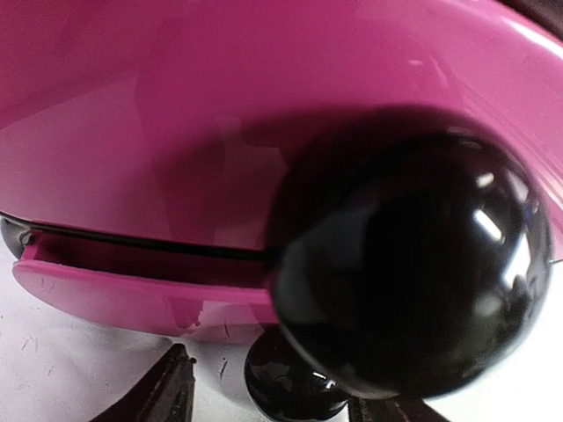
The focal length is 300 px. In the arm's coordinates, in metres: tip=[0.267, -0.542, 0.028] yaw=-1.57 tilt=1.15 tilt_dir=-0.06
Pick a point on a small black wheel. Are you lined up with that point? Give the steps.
Small black wheel: at (295, 387)
Going straight down, the gripper lands at: (271, 361)
Gap right in the picture ≈ 0.004 m
Gap up in the picture ≈ -0.011 m
Picture right, in the arm's axes = (cos(yaw), sin(yaw)) = (cos(-1.57), sin(-1.57)) = (0.001, -1.000)
Picture up, in the arm's axes = (-sin(yaw), cos(yaw)) = (1.000, 0.001)
Move = gap right × picture right + gap up × picture up = 0.004 × (0.001, -1.000) + (-0.011) × (1.000, 0.001) = (-0.011, -0.004) m
New position = tip + move = (0.267, -0.542) + (-0.011, -0.004) = (0.256, -0.546) m
Length of the move = √((-0.011)² + (-0.004)²) = 0.012 m
Lined up (within 0.02 m)? 0.012 < 0.02, so yes
